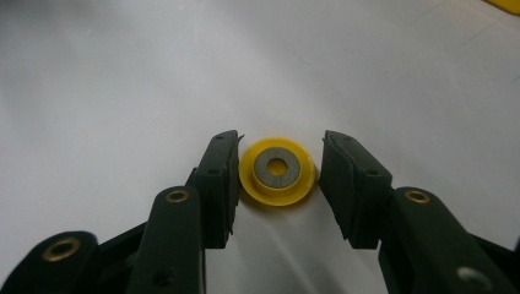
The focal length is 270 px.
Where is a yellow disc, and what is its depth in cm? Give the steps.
Position in the image: (282, 196)
Endpoints: (277, 137), (277, 205)
Size in the image = 205 − 137 = 68 px
True size ≈ 2.5 cm
Depth = focal length × true size / size in the image = 270 × 2.5 / 68 = 9.9 cm
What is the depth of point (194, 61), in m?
0.142
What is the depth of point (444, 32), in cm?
15.2
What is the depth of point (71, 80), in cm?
13.5
